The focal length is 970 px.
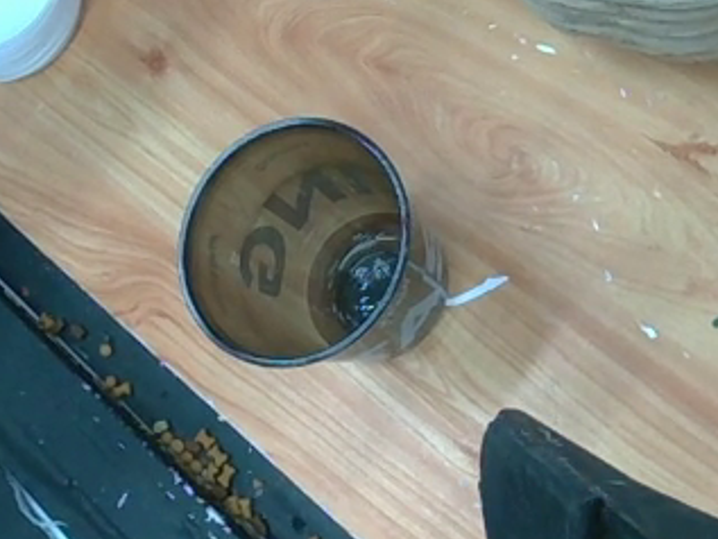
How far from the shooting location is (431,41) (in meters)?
0.437

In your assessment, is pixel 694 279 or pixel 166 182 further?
pixel 166 182

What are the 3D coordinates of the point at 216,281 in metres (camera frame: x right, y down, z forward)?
(-0.054, 0.005, 0.362)

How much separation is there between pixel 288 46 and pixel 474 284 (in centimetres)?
15.0

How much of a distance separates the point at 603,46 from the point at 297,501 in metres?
0.233

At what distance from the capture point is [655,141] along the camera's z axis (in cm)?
39.2

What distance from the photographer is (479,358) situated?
15.77 inches

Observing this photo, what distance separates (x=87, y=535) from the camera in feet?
1.488

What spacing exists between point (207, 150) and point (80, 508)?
18.5cm

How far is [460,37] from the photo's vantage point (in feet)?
1.420

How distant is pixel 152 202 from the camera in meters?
0.478

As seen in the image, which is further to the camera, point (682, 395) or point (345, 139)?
point (682, 395)

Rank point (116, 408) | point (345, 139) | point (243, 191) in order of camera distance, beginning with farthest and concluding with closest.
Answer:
point (116, 408), point (243, 191), point (345, 139)

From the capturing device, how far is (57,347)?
497 millimetres

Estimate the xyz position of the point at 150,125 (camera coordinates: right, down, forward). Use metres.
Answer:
(-0.106, -0.073, 0.489)

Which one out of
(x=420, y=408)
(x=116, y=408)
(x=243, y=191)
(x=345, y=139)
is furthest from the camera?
(x=116, y=408)

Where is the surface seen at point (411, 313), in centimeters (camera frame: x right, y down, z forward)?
(1.8, 1.6, 35.5)

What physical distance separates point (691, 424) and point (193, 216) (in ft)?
0.646

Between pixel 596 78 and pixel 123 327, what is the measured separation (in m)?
0.244

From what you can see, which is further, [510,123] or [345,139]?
[510,123]

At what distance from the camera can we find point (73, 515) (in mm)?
459

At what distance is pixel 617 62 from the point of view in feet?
1.327

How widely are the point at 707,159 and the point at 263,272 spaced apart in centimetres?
17.5
